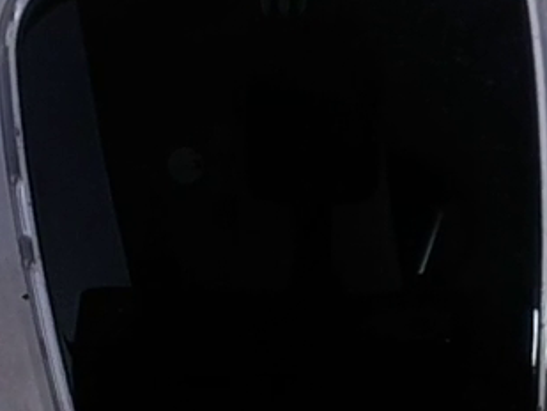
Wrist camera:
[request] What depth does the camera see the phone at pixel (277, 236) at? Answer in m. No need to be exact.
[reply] Depth: 0.08m.
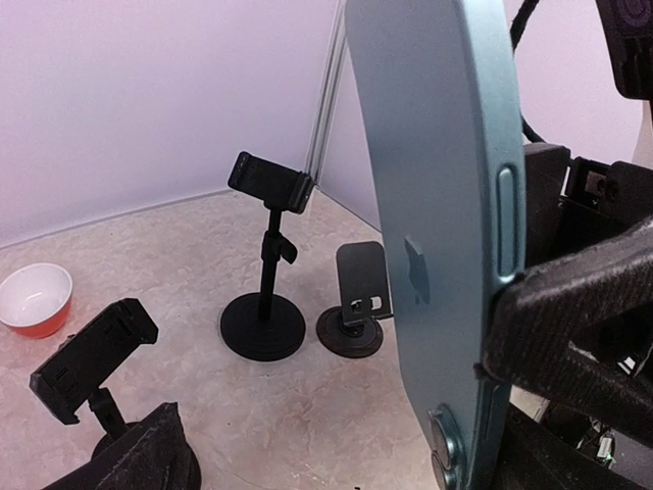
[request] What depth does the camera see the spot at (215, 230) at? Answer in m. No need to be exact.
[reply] Depth: 0.63m.
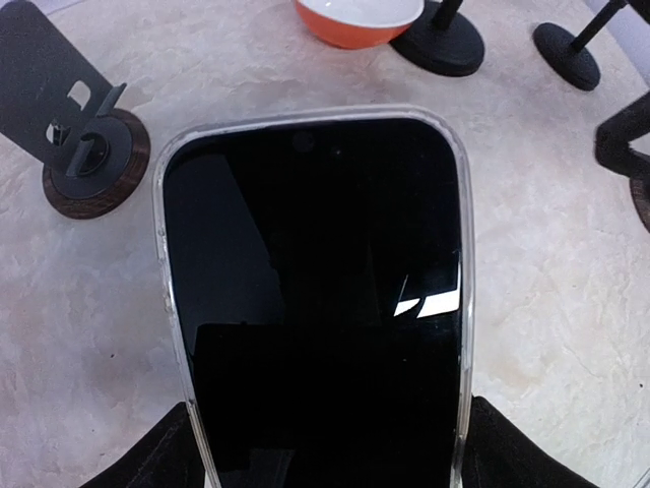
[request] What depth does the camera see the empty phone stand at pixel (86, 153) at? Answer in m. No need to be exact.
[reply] Depth: 0.18m.
